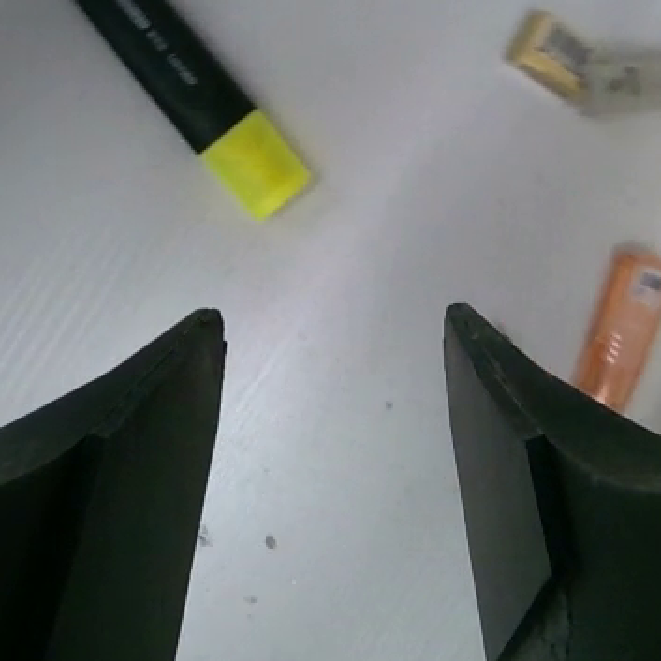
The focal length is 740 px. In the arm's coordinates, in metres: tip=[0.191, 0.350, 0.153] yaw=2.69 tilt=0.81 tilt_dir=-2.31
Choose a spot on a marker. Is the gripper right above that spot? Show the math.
Marker: pixel (208, 107)
Going straight down, the gripper lands at: (246, 248)
Offset right in the image: about -0.013 m
Offset up in the image: about 0.052 m
Image right, in the arm's axes = (cos(yaw), sin(yaw)) = (cos(2.69), sin(2.69)) = (-0.900, 0.436)
Image up, in the arm's axes = (-sin(yaw), cos(yaw)) = (-0.436, -0.900)
Move = offset right * image right + offset up * image up = -0.013 * (-0.900, 0.436) + 0.052 * (-0.436, -0.900) = (-0.011, -0.052) m
Target = tip + move = (0.191, 0.350) + (-0.011, -0.052) = (0.180, 0.298) m
Distance to move = sqrt((-0.011)^2 + (-0.052)^2) = 0.053 m
Lined up (within 0.02 m)? 0.053 >= 0.02, so no
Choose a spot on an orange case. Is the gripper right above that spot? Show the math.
Orange case: pixel (637, 294)
Going straight down, the gripper lands at: (246, 248)
Offset right in the image: about 0.159 m
Offset up in the image: about -0.025 m
Image right, in the arm's axes = (cos(yaw), sin(yaw)) = (cos(2.69), sin(2.69)) = (-0.900, 0.436)
Image up, in the arm's axes = (-sin(yaw), cos(yaw)) = (-0.436, -0.900)
Move = offset right * image right + offset up * image up = 0.159 * (-0.900, 0.436) + (-0.025) * (-0.436, -0.900) = (-0.132, 0.092) m
Target = tip + move = (0.191, 0.350) + (-0.132, 0.092) = (0.059, 0.442) m
Distance to move = sqrt((-0.132)^2 + 0.092^2) = 0.161 m
Lined up (within 0.02 m)? 0.161 >= 0.02, so no
